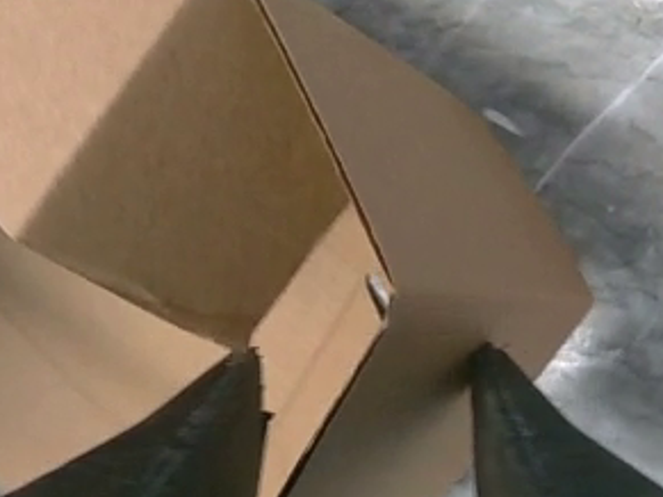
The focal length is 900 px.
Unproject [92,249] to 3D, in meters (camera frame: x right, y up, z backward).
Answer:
(-0.036, 0.000, -0.140)

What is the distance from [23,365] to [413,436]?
19.2 cm

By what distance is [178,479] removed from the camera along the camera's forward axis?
0.299 feet

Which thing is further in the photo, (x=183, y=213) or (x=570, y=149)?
(x=570, y=149)

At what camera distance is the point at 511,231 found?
164mm

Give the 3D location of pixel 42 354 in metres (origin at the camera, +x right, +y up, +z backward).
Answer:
(-0.093, -0.034, -0.294)

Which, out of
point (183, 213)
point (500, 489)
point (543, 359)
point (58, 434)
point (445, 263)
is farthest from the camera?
point (58, 434)

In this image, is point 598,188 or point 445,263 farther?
point 598,188

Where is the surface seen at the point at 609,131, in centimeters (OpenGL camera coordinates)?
(5.9, 2.5, -18.8)

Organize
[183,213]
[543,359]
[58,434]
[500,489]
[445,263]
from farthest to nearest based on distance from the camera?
[58,434] > [543,359] > [183,213] > [445,263] > [500,489]

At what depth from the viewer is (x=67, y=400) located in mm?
290

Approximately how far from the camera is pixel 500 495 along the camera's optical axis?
9.4 cm

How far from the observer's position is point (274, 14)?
0.13m

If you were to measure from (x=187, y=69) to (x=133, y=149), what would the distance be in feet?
0.05

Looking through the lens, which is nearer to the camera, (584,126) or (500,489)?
(500,489)

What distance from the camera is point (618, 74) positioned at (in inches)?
7.33

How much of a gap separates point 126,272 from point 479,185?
65 millimetres

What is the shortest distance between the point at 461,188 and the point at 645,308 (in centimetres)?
6.0

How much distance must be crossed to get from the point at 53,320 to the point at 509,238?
0.586ft

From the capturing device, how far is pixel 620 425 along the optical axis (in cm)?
19.2

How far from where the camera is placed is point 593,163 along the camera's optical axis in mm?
191

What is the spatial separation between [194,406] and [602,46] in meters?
0.12

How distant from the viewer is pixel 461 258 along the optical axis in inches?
5.21
